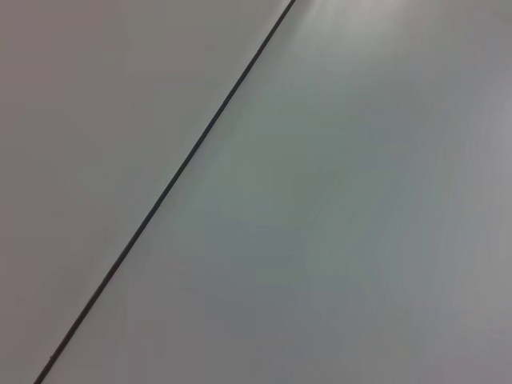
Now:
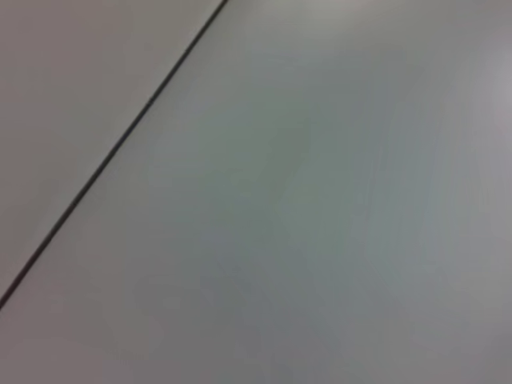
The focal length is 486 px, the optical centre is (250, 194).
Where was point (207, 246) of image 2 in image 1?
[243, 296]
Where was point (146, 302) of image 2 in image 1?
[187, 351]
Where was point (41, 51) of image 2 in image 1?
[93, 125]
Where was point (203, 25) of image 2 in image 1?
[234, 89]
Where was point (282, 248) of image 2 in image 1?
[314, 296]
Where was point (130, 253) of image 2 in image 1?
[172, 303]
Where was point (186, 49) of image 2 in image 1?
[218, 112]
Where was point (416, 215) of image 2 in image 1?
[441, 261]
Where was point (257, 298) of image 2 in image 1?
[291, 345]
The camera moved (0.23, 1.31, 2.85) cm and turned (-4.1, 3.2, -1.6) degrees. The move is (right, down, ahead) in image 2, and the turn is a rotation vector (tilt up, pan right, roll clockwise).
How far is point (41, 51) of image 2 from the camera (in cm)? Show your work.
In image 1: (93, 125)
Lens distortion: small
Corrected for the turn = (93, 125) rotated by (4.1, -3.2, 1.6) degrees = (63, 82)
Disparity in y = 82 − 51 = 31 px
Pixels from centre = 82 − 194 = -112 px
Depth = (focal length × move down − pixels from centre × move ahead) / disparity = (486 × 1.31 − (-112) × 2.85) / 31 = (636.66 − (-319.2)) / 31 = 955.86 / 31 = 30.8 cm
